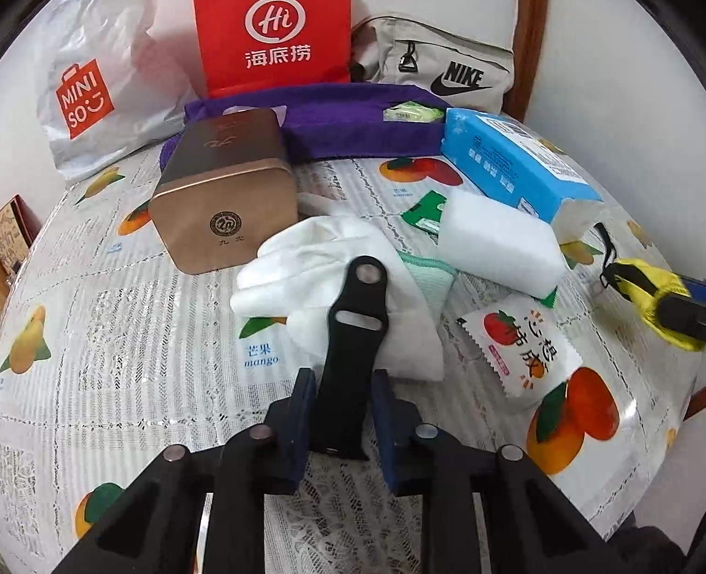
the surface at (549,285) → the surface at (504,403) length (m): 0.078
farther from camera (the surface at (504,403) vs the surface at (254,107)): surface at (254,107)
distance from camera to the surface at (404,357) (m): 0.123
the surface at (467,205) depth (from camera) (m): 0.159
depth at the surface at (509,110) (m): 0.594
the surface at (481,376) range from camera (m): 0.130
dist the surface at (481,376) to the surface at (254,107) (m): 0.415
